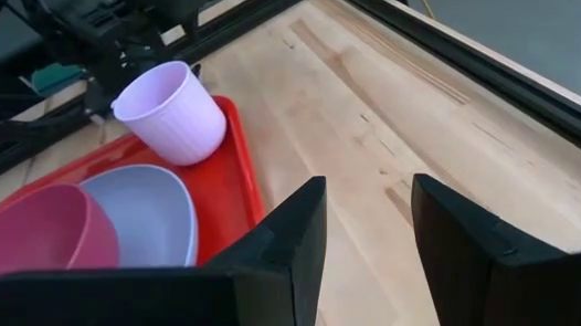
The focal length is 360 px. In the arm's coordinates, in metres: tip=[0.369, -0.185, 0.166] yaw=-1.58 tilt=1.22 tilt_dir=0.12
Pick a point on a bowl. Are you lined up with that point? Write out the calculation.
Bowl: pixel (139, 192)
Going straight down, the gripper lands: below the image
Error right in the image ≈ -0.281 m
Error up in the image ≈ 0.168 m
Image right, in the arm's axes = (cos(yaw), sin(yaw)) = (cos(-1.58), sin(-1.58)) = (-0.009, -1.000)
Image up, in the arm's axes = (-sin(yaw), cos(yaw)) = (1.000, -0.009)
Move = error right · image right + error up · image up = -0.281 · (-0.009, -1.000) + 0.168 · (1.000, -0.009) = (0.171, 0.279) m
Target = tip + move = (0.369, -0.185) + (0.171, 0.279) = (0.540, 0.094) m
Distance to move = √(0.171² + 0.279²) = 0.327 m
Lined up (within 0.02 m)? 0.327 ≥ 0.02, so no
